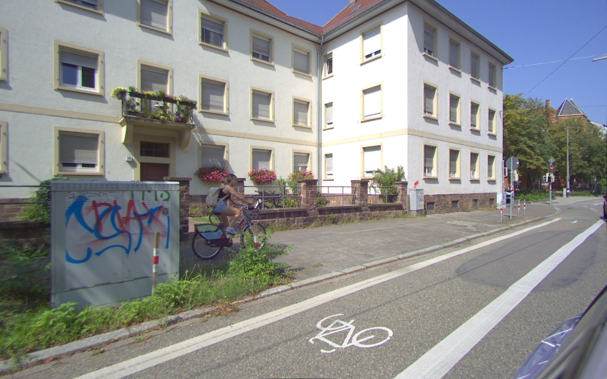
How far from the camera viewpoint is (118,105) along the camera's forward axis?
1252cm

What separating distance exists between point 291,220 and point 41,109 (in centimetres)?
955

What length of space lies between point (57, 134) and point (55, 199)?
10015 millimetres

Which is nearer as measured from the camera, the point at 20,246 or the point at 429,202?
the point at 20,246

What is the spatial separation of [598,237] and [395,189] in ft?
22.8

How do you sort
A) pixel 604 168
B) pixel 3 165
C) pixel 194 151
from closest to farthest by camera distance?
pixel 3 165 < pixel 194 151 < pixel 604 168

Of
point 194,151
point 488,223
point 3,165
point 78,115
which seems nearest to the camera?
point 3,165

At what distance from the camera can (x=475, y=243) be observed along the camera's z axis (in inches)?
348

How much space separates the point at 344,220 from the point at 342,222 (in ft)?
0.36

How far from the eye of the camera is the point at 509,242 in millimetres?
8652

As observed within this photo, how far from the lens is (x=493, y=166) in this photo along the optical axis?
21.5 metres

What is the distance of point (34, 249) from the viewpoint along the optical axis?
3.59 meters

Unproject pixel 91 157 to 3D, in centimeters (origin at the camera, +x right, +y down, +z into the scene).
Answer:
(-800, -107, 1209)

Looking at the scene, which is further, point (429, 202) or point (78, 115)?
point (429, 202)

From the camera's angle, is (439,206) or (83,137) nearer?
(83,137)

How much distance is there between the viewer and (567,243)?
25.9 ft

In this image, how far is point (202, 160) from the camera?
48.8ft

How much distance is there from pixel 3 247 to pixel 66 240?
69 centimetres

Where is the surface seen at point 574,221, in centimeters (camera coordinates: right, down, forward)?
(1246, 154, 1421)

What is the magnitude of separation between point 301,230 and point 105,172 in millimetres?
8127

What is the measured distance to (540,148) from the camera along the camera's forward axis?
3815 centimetres

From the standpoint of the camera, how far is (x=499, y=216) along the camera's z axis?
1552 centimetres

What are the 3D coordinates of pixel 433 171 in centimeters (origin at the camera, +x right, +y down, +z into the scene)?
(708, -76, 1656)
